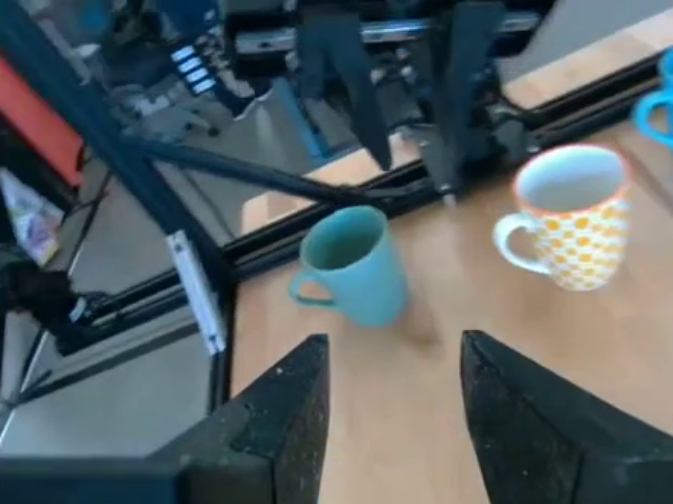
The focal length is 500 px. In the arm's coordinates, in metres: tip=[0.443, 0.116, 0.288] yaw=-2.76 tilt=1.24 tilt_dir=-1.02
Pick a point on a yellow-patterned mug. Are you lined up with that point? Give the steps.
Yellow-patterned mug: pixel (571, 180)
Where the gripper would land if lowered vertically: below the image
Offset right in the image ~ 0.105 m
Offset up in the image ~ 0.295 m
Image right, in the arm's axes = (cos(yaw), sin(yaw)) = (cos(-2.76), sin(-2.76)) = (-0.928, -0.372)
Image up, in the arm's axes = (-sin(yaw), cos(yaw)) = (0.372, -0.928)
Move = offset right * image right + offset up * image up = 0.105 * (-0.928, -0.372) + 0.295 * (0.372, -0.928) = (0.012, -0.313) m
Goal = tip + move = (0.443, 0.116) + (0.012, -0.313) = (0.455, -0.197) m
Length of the move = sqrt(0.012**2 + (-0.313)**2) = 0.313 m
Lined up (within 0.02 m)? 0.313 >= 0.02, so no
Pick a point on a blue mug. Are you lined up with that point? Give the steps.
Blue mug: pixel (371, 261)
Where the gripper would land if lowered vertically: below the image
Offset right in the image ~ -0.078 m
Offset up in the image ~ 0.277 m
Image right, in the arm's axes = (cos(yaw), sin(yaw)) = (cos(-2.76), sin(-2.76)) = (-0.928, -0.372)
Image up, in the arm's axes = (-sin(yaw), cos(yaw)) = (0.372, -0.928)
Move = offset right * image right + offset up * image up = -0.078 * (-0.928, -0.372) + 0.277 * (0.372, -0.928) = (0.175, -0.228) m
Goal = tip + move = (0.443, 0.116) + (0.175, -0.228) = (0.618, -0.112) m
Length of the move = sqrt(0.175**2 + (-0.228)**2) = 0.287 m
Lined up (within 0.02 m)? 0.287 >= 0.02, so no
